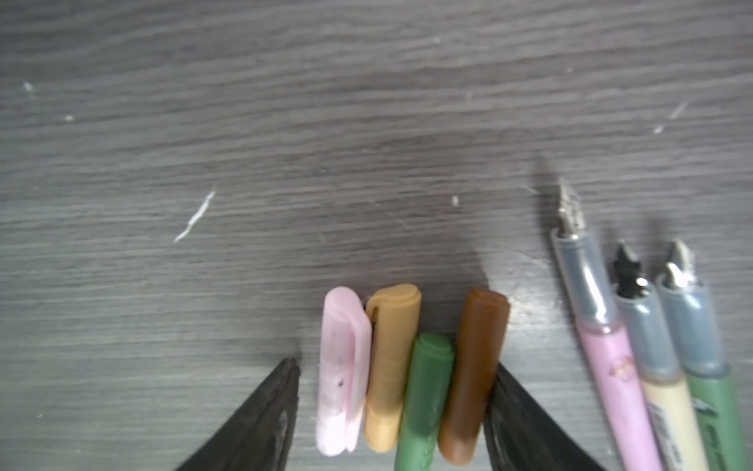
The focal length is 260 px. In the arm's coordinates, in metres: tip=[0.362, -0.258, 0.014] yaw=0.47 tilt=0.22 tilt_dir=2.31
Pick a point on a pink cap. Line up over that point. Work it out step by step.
Pink cap: at (346, 326)
Spot straight below the gripper: (384, 377)
Gap right in the image ≈ -0.011 m
Gap up in the image ≈ 0.025 m
Image right, in the arm's axes = (cos(yaw), sin(yaw)) = (cos(0.47), sin(0.47)) = (0.892, 0.453)
Image up, in the arm's axes = (-sin(yaw), cos(yaw)) = (-0.453, 0.892)
Move = gap right × image right + gap up × image up = -0.011 × (0.892, 0.453) + 0.025 × (-0.453, 0.892) = (-0.021, 0.017) m
Target = tip + move = (0.362, -0.258) + (-0.021, 0.017) = (0.341, -0.241) m
Distance to move = √((-0.021)² + 0.017²) = 0.027 m
Lined up before the move (within 0.02 m)? 0.027 ≥ 0.02, so no
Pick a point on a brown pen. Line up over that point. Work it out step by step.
Brown pen: at (487, 306)
Spot straight below the gripper: (384, 377)
Gap right in the image ≈ 0.030 m
Gap up in the image ≈ 0.034 m
Image right, in the arm's axes = (cos(yaw), sin(yaw)) = (cos(0.47), sin(0.47)) = (0.892, 0.453)
Image up, in the arm's axes = (-sin(yaw), cos(yaw)) = (-0.453, 0.892)
Move = gap right × image right + gap up × image up = 0.030 × (0.892, 0.453) + 0.034 × (-0.453, 0.892) = (0.011, 0.044) m
Target = tip + move = (0.362, -0.258) + (0.011, 0.044) = (0.373, -0.214) m
Distance to move = √(0.011² + 0.044²) = 0.045 m
Lined up before the move (within 0.02 m)? 0.045 ≥ 0.02, so no
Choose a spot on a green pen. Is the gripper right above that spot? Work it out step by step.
Green pen: at (432, 358)
Spot straight below the gripper: (384, 377)
Gap right in the image ≈ 0.015 m
Gap up in the image ≈ 0.018 m
Image right, in the arm's axes = (cos(yaw), sin(yaw)) = (cos(0.47), sin(0.47)) = (0.892, 0.453)
Image up, in the arm's axes = (-sin(yaw), cos(yaw)) = (-0.453, 0.892)
Move = gap right × image right + gap up × image up = 0.015 × (0.892, 0.453) + 0.018 × (-0.453, 0.892) = (0.005, 0.023) m
Target = tip + move = (0.362, -0.258) + (0.005, 0.023) = (0.367, -0.235) m
Distance to move = √(0.005² + 0.023²) = 0.024 m
Lined up (within 0.02 m)? 0.024 ≥ 0.02, so no
